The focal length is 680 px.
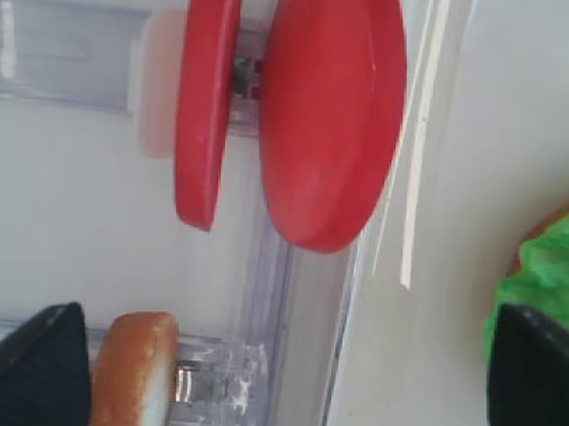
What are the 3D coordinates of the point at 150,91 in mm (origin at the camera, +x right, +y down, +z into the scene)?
(-34, -31, 172)

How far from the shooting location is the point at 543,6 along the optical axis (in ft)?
0.725

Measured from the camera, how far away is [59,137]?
0.232m

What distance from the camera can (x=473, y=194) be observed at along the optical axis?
241 mm

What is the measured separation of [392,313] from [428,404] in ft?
0.135

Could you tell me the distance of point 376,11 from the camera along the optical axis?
0.147 metres

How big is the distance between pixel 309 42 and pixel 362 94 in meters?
0.031

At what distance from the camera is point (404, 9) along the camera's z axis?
221mm

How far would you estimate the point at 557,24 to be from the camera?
0.223 meters

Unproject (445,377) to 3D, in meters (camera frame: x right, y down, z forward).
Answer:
(0.061, 0.062, 0.264)

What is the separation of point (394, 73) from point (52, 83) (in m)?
0.130

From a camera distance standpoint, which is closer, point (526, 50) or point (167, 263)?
point (526, 50)

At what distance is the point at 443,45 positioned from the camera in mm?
225

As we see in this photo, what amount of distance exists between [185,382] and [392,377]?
0.255 feet

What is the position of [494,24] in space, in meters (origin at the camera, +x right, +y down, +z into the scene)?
(0.069, -0.062, 0.223)

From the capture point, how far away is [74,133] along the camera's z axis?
0.760 ft

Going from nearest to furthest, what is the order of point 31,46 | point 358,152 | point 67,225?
point 358,152
point 31,46
point 67,225

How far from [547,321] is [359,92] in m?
0.062

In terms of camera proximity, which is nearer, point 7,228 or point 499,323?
point 499,323

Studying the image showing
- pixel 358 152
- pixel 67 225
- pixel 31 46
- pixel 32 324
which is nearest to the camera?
pixel 32 324

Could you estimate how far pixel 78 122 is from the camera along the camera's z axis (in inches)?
9.07

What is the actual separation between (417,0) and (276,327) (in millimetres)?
126

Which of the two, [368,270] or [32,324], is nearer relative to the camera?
[32,324]
